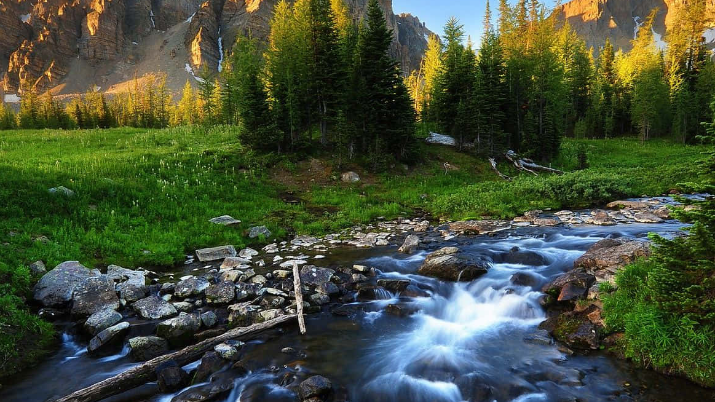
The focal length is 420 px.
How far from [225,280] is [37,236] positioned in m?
7.39

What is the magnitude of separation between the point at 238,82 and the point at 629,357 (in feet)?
143

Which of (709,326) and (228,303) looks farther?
(228,303)

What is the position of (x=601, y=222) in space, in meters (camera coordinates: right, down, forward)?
(10.76, 1.06, 18.61)

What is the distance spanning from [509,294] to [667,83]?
6564cm

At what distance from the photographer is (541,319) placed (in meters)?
9.93

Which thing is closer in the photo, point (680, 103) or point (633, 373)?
point (633, 373)

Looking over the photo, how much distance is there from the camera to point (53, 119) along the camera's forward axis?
7631cm

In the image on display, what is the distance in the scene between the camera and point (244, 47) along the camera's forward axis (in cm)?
4417

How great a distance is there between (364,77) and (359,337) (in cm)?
2482

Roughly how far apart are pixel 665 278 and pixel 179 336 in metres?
10.0

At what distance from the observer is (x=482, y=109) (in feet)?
120

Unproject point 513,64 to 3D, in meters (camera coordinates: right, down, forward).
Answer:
(15.64, -13.36, 44.30)

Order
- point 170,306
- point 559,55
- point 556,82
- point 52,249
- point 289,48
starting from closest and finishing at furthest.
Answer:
point 170,306 → point 52,249 → point 289,48 → point 556,82 → point 559,55

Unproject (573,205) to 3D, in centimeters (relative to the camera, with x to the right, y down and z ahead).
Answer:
(1208, 42, 2373)

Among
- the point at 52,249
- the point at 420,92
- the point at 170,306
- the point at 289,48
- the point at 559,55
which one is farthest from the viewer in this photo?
the point at 420,92

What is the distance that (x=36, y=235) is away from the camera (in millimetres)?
13978

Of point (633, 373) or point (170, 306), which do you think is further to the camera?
point (170, 306)

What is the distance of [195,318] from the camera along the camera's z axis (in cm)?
965

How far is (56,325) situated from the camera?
9.82 m

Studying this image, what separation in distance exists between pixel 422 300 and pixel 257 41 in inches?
2026

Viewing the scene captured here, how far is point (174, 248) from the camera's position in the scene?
15.2 metres

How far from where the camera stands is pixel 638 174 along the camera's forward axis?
30682mm
